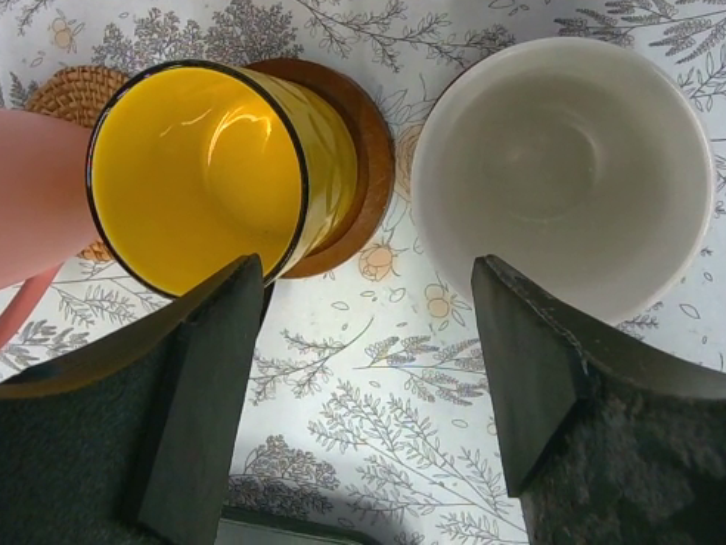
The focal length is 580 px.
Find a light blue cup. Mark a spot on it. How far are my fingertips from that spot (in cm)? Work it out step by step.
Where the fingertips would meet: at (367, 269), depth: about 14.9 cm
Light blue cup: at (562, 177), depth: about 25.1 cm
Forward = object depth - fingertip depth = 25.1 - 14.9 = 10.2 cm
Right of the fingertips: about 8.5 cm
Down from the fingertips: about -2.7 cm
Distance = sqrt(forward^2 + right^2 + down^2) = sqrt(10.2^2 + 8.5^2 + (-2.7)^2) = 13.5 cm
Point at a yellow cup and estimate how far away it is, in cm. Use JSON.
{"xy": [195, 167], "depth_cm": 27.8}
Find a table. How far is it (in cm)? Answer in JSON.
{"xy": [335, 442], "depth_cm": 30.9}
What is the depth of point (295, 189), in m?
0.286
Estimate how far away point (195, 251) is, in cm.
24.7
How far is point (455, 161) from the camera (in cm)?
18.9
